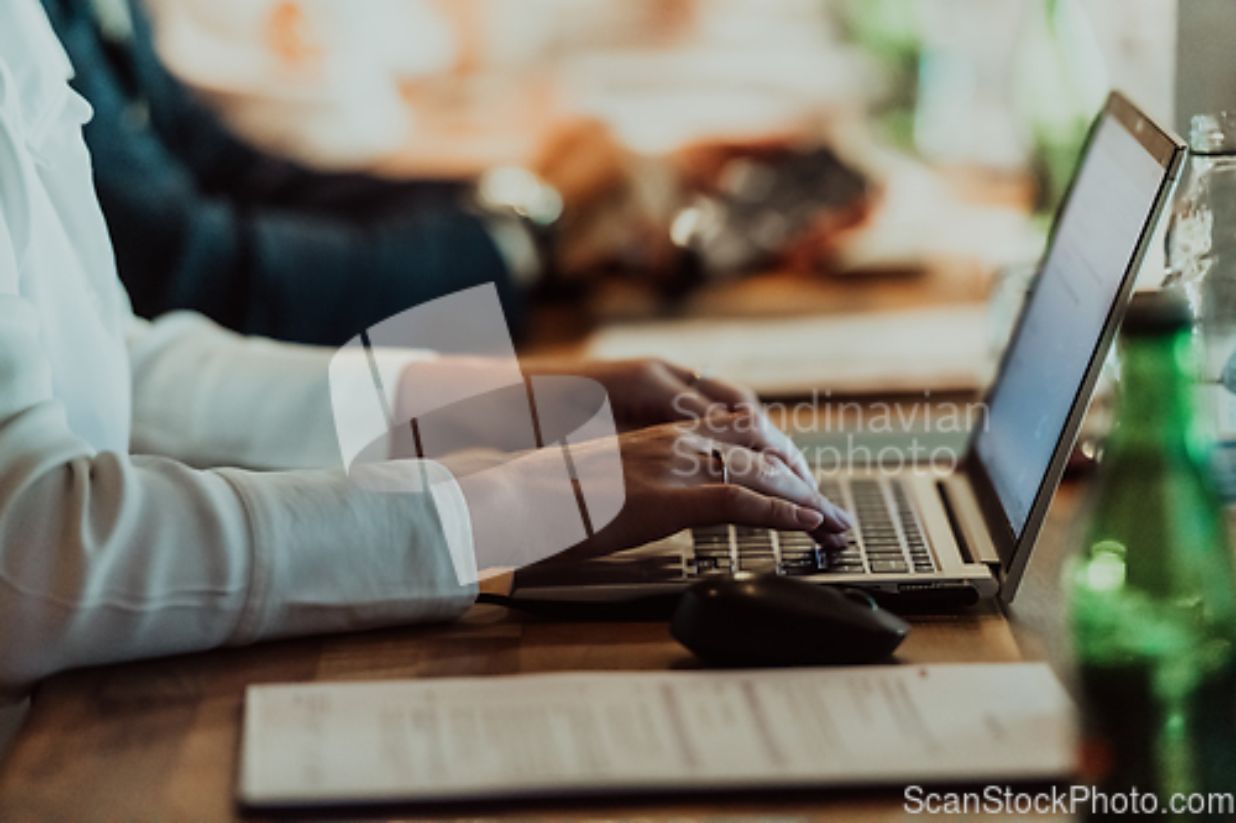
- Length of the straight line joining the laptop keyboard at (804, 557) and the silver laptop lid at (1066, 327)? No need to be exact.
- approx 156 millimeters
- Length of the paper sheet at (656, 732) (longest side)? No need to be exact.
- I make the paper sheet at (656, 732) about 303 millimeters.
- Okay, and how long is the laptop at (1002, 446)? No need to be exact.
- It's about 353 millimeters long.
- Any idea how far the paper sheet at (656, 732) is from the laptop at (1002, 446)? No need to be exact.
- 290 millimeters
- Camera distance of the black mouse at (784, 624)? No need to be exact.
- I'd estimate 739 millimeters.
